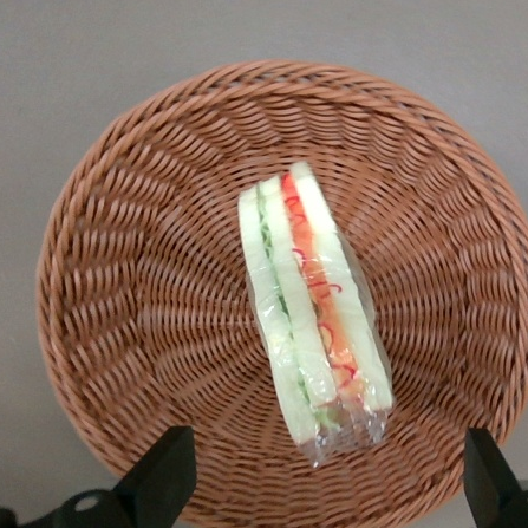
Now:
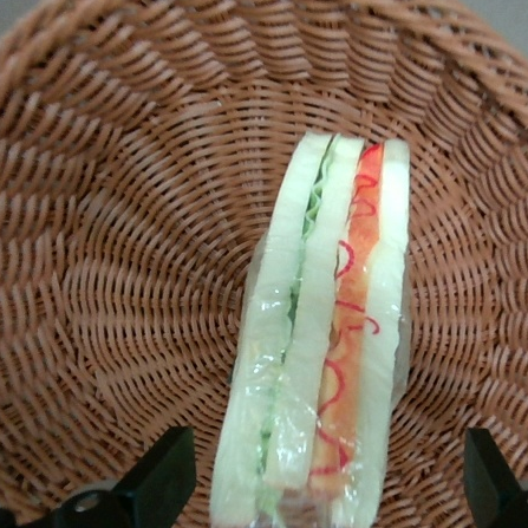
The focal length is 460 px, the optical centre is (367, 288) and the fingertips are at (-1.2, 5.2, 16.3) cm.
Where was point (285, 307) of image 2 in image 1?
[278, 307]
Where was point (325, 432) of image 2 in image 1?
[333, 363]
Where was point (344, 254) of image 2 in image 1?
[298, 256]
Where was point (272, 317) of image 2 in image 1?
[273, 316]
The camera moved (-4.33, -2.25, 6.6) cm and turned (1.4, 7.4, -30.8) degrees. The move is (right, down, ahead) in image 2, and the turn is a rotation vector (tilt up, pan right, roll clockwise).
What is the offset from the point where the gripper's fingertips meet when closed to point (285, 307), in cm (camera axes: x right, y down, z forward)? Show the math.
Same point in image 1: (278, 307)
Lens distortion: small
With the camera's turn undone = (278, 307) rotated by (-1.4, -7.4, 30.8) degrees = (217, 253)
Disparity in x = 217 - 285 = -68 px
Pixels from centre = 217 - 367 = -150 px
Depth = (focal length * move right - pixels from centre * move ahead) / disparity = (460 * (-4.33) - (-150) * 6.6) / (-68) = (-1991.8 - (-990)) / (-68) = -1001.8 / (-68) = 14.7 cm
Right of the camera = (x - centre x) * depth / focal length = (285 - 367) * 14.7 / 460 = -2.6 cm
Down from the camera = (y - centre y) * depth / focal length = (307 - 288) * 14.7 / 460 = 0.6 cm
From the fingertips = (right, down, depth) - fingertips = (-2.6, 0.6, 14.7) - (-1.2, 5.2, 16.3) = (-1.4, -4.6, -1.6) cm
Between the fingers? no
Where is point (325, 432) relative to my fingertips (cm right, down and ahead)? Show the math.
Same point in image 1: (333, 363)
Lens distortion: small
With the camera's turn undone = (333, 363) rotated by (-1.4, -7.4, 30.8) degrees = (237, 331)
Disparity in y = 331 - 432 = -101 px
Pixels from centre = 331 - 288 = 43 px
Depth = (focal length * move down - pixels from centre * move ahead) / disparity = (460 * (-2.25) - 43 * 6.6) / (-101) = (-1035 - 283.8) / (-101) = -1318.8 / (-101) = 13.1 cm
Right of the camera = (x - centre x) * depth / focal length = (325 - 367) * 13.1 / 460 = -1.2 cm
Down from the camera = (y - centre y) * depth / focal length = (432 - 288) * 13.1 / 460 = 4.1 cm
From the fingertips = (right, down, depth) - fingertips = (-1.2, 4.1, 13.1) - (-1.2, 5.2, 16.3) = (0.0, -1.1, -3.2) cm
Between the fingers? maybe
